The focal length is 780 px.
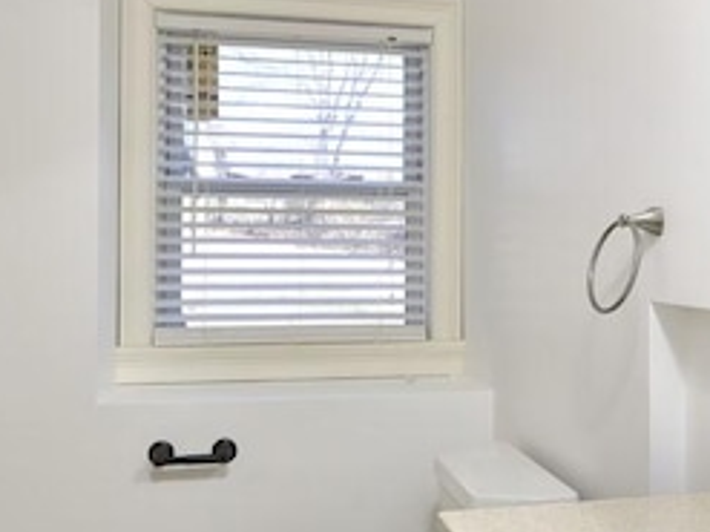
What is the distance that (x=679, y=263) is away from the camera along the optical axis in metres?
1.24

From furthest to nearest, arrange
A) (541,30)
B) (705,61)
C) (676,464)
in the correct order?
1. (541,30)
2. (676,464)
3. (705,61)

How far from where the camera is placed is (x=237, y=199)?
97.6 inches

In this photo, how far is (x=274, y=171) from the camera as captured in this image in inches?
98.0

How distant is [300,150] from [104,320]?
78cm

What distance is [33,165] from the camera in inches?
82.0

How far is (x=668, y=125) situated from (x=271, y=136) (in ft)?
4.82

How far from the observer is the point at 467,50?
96.7 inches

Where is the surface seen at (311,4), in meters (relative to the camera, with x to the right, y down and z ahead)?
(-0.13, -0.84, 2.45)

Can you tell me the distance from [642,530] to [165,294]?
1706 millimetres

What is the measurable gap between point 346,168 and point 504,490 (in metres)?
1.22

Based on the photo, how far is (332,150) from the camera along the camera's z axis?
2514mm

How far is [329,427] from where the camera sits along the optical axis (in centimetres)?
222

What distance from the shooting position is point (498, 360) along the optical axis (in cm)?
218

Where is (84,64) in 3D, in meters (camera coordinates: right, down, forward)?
(-0.70, -0.54, 2.09)

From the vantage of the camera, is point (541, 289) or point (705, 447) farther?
point (541, 289)

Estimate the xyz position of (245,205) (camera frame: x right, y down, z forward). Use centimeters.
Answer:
(-33, -20, 248)

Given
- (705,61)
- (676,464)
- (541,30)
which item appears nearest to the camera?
(705,61)

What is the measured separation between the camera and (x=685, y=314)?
135cm

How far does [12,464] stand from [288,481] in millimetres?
704

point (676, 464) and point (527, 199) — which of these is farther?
point (527, 199)

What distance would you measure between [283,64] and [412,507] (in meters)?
1.41
